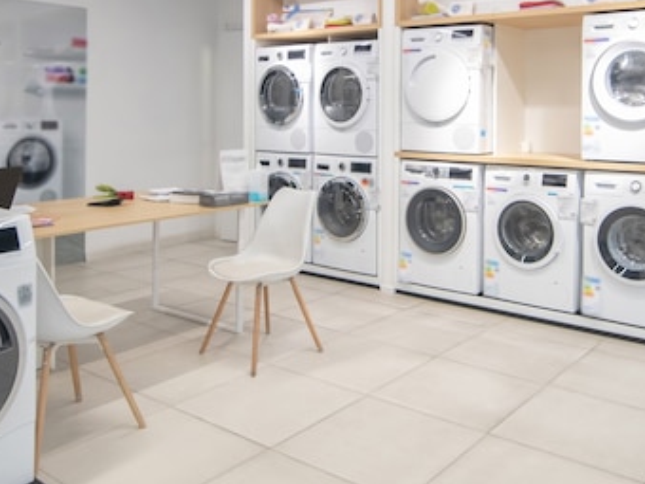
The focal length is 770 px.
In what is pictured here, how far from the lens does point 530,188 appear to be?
4577mm

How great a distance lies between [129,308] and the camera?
5015 millimetres

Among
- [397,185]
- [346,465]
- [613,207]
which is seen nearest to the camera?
[346,465]

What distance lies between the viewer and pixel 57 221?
346 centimetres

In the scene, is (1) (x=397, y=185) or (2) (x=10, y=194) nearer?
(2) (x=10, y=194)

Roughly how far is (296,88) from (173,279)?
174cm

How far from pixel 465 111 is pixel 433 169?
0.44m

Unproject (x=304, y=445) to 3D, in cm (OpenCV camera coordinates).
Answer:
(-7, 79, 298)

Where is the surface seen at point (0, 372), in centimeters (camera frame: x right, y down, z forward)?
(-95, 39, 228)

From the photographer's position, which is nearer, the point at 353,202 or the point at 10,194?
the point at 10,194

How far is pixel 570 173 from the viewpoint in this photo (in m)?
4.41

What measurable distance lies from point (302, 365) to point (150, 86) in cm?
410

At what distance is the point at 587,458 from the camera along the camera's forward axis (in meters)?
2.87

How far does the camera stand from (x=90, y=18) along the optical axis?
6561mm

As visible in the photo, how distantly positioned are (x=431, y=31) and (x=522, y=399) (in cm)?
261

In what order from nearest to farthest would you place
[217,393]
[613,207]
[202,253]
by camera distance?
[217,393], [613,207], [202,253]

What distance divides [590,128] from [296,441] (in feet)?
8.29

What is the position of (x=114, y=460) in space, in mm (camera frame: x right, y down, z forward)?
(-767, 807, 2850)

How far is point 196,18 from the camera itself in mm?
7507

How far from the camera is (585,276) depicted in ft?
14.6

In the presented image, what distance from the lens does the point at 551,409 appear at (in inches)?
132

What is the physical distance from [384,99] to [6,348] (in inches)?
140
